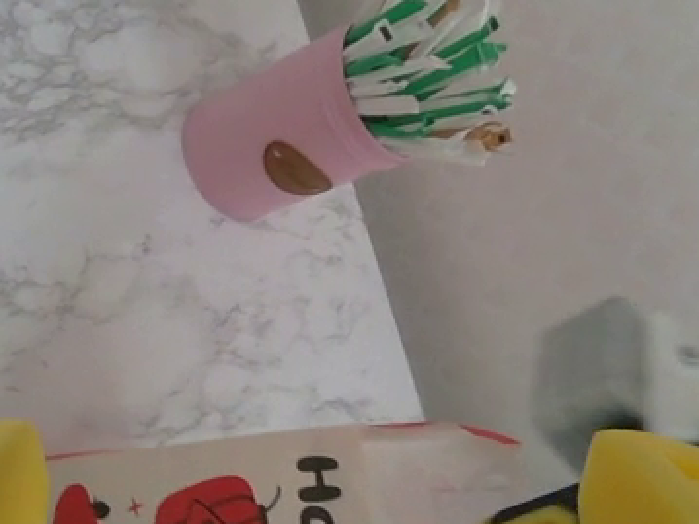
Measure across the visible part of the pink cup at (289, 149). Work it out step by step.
True size ≈ 9.4 cm
Edge pixels: (255, 75), (309, 193)
Size in the image = √((309 - 255)² + (193 - 75)²) = 130 px
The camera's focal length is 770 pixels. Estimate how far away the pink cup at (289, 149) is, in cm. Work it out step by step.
Depth = focal length × true size / size in the image = 770 × 9.4 / 130 = 55.7 cm
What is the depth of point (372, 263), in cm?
73.5
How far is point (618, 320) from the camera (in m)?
0.181
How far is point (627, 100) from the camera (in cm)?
65.6
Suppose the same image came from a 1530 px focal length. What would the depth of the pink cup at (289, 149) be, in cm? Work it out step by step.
Depth = focal length × true size / size in the image = 1530 × 9.4 / 130 = 110.6 cm
